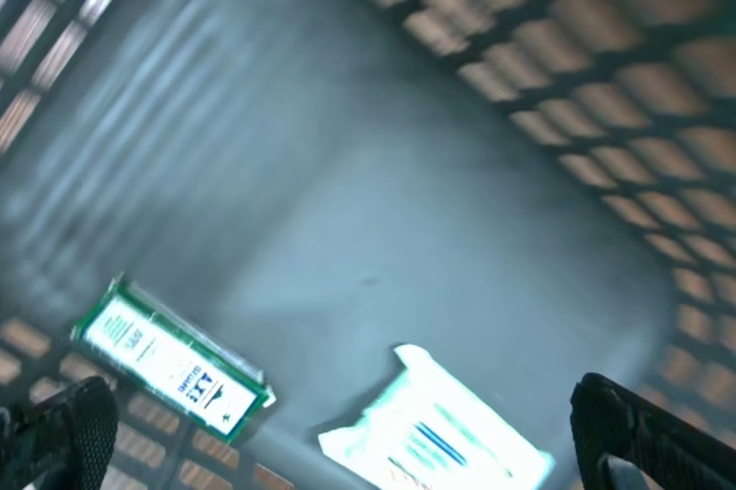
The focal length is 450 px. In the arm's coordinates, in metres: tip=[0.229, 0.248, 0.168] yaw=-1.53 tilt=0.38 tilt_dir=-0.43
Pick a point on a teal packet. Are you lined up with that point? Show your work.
Teal packet: pixel (155, 346)
Spot straight below the gripper: (295, 273)
Gap right in the picture: about -0.068 m
Gap up in the picture: about -0.029 m
Picture right, in the arm's axes = (cos(yaw), sin(yaw)) = (cos(-1.53), sin(-1.53)) = (0.041, -0.999)
Picture up, in the arm's axes = (-sin(yaw), cos(yaw)) = (0.999, 0.041)
Move = gap right * picture right + gap up * picture up = -0.068 * (0.041, -0.999) + (-0.029) * (0.999, 0.041) = (-0.032, 0.067) m
Target = tip + move = (0.229, 0.248) + (-0.032, 0.067) = (0.197, 0.315) m
Distance to move = sqrt((-0.032)^2 + 0.067^2) = 0.074 m
Lined up (within 0.02 m)? 0.074 >= 0.02, so no
